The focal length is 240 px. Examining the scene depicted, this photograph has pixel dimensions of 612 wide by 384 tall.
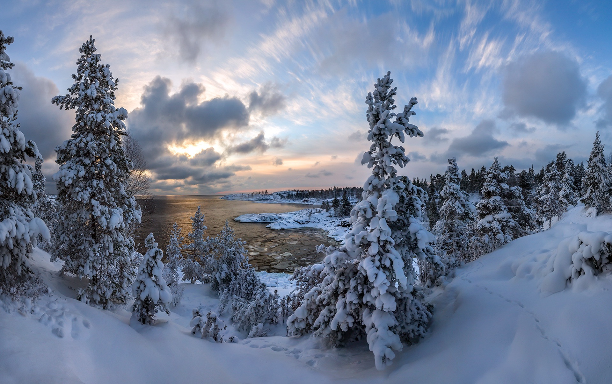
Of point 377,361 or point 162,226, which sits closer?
point 377,361

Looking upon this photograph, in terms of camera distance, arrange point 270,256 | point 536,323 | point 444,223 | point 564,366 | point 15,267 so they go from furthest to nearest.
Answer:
point 270,256, point 444,223, point 15,267, point 536,323, point 564,366

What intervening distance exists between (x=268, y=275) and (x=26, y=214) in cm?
2301

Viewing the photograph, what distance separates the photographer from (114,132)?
9086 mm

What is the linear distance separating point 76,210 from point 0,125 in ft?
10.9

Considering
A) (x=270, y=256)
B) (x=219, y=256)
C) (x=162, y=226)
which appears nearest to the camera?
(x=219, y=256)

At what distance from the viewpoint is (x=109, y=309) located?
8.43 metres

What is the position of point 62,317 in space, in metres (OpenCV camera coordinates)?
(-6.12, 3.17, 5.93)

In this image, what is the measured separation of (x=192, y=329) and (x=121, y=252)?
3.98 m

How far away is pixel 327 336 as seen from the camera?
786 centimetres

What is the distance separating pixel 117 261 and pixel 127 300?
1610 millimetres

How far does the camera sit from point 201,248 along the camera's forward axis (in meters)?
24.4

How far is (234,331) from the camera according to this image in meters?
13.5

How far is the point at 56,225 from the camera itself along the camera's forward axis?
8898 mm

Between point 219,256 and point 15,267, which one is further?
point 219,256

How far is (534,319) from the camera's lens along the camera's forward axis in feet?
17.7

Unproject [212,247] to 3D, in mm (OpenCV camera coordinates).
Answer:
(-9448, 5630, 23781)

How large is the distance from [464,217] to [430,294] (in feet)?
29.4

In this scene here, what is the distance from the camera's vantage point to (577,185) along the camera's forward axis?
52969 millimetres

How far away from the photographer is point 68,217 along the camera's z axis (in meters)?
8.55

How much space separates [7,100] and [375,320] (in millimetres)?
11501

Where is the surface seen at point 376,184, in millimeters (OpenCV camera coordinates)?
(2185, -222, 7312)

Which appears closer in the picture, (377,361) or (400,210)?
(377,361)
